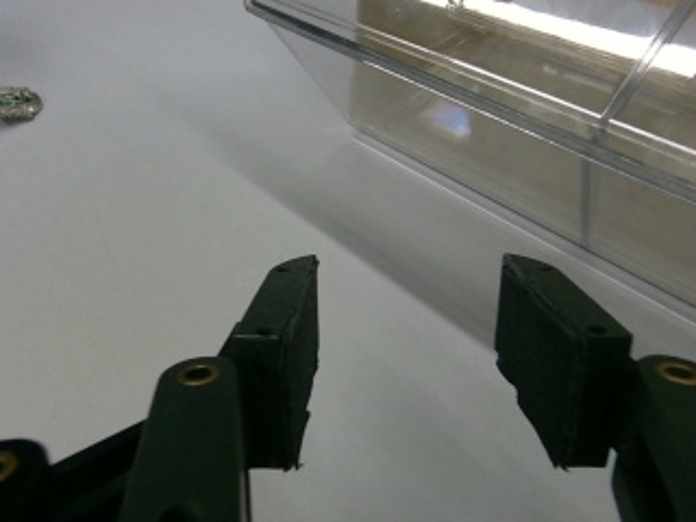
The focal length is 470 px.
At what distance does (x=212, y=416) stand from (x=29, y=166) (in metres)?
0.256

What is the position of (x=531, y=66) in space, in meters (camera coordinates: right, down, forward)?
(0.099, -0.105, 0.249)

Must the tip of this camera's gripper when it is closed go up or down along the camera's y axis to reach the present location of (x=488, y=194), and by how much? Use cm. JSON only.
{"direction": "up", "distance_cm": 3.7}

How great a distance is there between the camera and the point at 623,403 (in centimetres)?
6.9

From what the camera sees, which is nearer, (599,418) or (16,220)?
(599,418)

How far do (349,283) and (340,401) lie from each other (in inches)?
1.86

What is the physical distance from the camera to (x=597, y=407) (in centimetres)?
7.1

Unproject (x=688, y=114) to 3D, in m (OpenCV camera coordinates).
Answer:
(0.160, -0.069, 0.213)

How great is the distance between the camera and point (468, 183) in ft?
0.666

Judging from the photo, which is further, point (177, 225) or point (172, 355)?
point (177, 225)

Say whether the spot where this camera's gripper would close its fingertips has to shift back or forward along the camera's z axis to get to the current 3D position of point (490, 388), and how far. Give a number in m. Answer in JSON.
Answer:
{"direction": "forward", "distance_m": 0.038}

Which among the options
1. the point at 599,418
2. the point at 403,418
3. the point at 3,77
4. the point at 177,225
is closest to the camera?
the point at 599,418

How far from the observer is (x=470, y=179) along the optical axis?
19.7cm

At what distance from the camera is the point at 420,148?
204 millimetres

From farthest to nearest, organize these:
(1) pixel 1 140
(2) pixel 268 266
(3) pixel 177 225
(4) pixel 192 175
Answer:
(1) pixel 1 140 → (4) pixel 192 175 → (3) pixel 177 225 → (2) pixel 268 266

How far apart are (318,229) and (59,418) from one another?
0.115m

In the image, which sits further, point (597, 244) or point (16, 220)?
point (16, 220)

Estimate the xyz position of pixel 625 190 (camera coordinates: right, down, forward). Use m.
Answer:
(0.080, -0.020, 0.133)

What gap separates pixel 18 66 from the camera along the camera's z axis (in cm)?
33.2

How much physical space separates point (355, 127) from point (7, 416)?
18.6 centimetres

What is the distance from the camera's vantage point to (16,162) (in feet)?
0.850

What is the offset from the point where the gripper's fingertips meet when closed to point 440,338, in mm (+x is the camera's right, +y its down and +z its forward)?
(19, 18, 52)

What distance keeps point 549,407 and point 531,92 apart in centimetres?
7.5

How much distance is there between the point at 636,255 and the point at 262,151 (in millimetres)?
175

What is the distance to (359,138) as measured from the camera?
0.240m

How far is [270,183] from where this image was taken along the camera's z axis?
225 mm

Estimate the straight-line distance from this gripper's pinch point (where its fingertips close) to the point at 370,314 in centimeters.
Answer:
6.3
